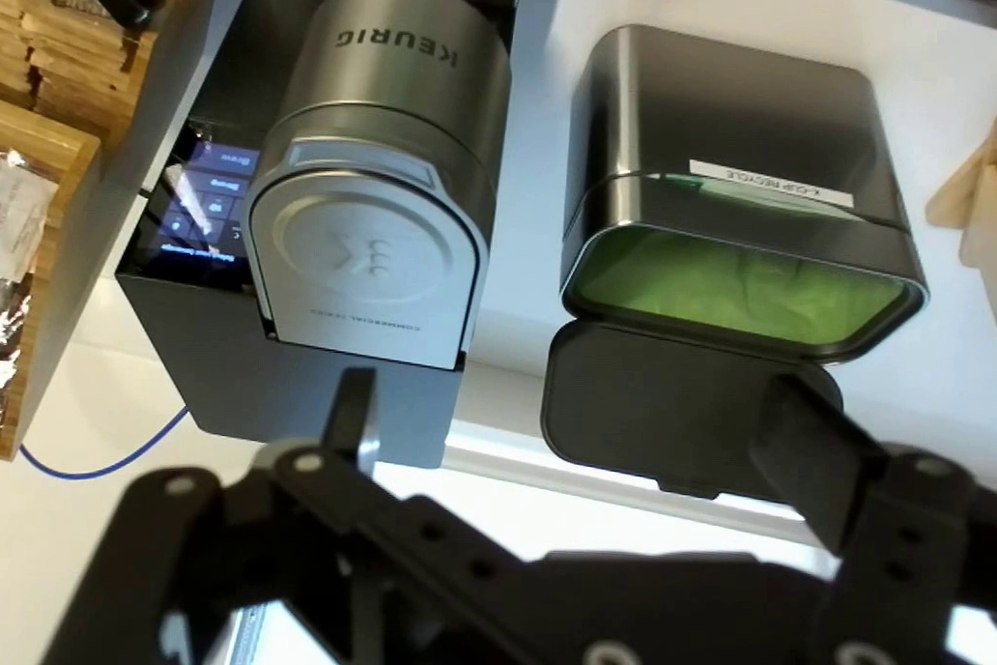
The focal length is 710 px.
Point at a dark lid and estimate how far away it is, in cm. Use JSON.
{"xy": [652, 397], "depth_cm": 53.6}
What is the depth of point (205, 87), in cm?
47.1
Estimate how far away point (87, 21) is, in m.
0.43
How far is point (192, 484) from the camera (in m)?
0.11
